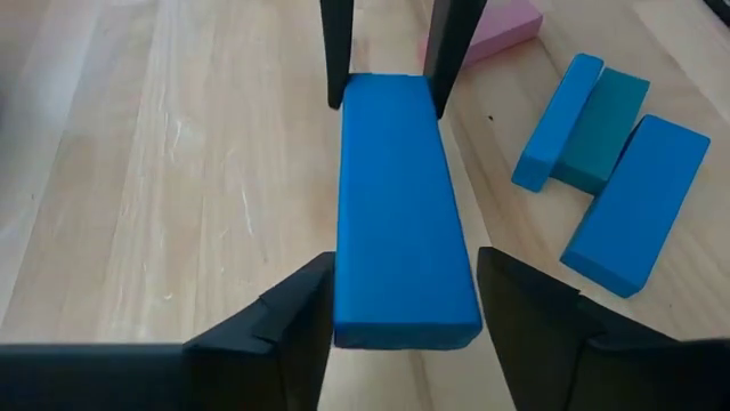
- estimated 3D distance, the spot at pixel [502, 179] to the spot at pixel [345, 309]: 13.5 centimetres
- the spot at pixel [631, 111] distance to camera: 18.3 centimetres
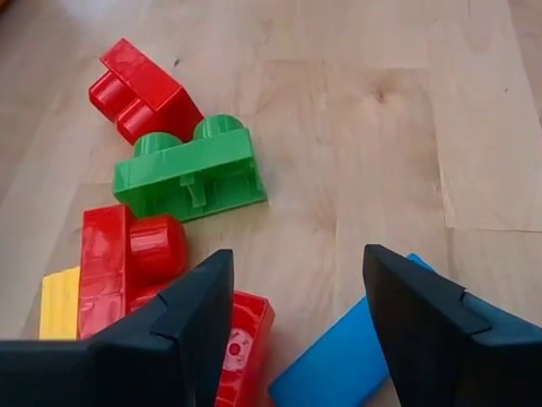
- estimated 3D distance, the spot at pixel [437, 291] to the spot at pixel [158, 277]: 10.9 centimetres
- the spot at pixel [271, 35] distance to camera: 23.5 centimetres
